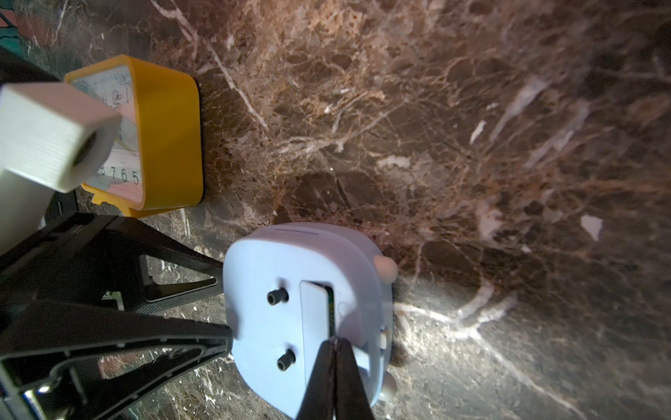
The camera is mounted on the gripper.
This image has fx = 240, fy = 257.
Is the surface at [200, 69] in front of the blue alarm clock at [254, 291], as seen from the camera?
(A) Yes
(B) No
B
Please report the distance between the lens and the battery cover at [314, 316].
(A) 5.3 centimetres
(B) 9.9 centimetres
B
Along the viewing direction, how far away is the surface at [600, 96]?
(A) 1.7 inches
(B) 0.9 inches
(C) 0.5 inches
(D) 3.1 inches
D
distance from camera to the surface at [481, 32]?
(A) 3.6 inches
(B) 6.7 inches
A
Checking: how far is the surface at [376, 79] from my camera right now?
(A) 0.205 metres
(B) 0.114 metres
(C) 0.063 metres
B
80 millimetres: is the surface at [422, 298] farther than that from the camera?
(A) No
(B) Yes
B
